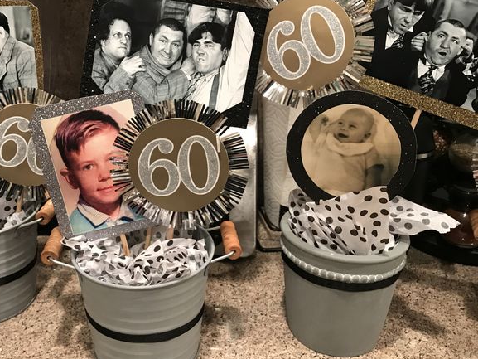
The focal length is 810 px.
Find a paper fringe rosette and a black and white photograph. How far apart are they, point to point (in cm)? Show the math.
Paper fringe rosette: pixel (225, 140), depth: about 86.9 cm
Black and white photograph: pixel (174, 49), depth: about 92.4 cm
Difference in the image plane: about 11.8 cm
Depth difference = 92.4 - 86.9 = 5.5 cm
Distance = sqrt(difference in the image plane^2 + depth difference^2) = sqrt(11.8^2 + 5.5^2) = 13.0 cm
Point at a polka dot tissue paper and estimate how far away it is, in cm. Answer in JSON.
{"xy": [360, 221], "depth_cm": 86.5}
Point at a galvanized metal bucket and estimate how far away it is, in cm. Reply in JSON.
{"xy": [147, 323], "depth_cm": 85.0}
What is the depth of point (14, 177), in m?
0.935
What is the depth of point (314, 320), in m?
0.904
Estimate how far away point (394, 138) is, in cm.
87.3
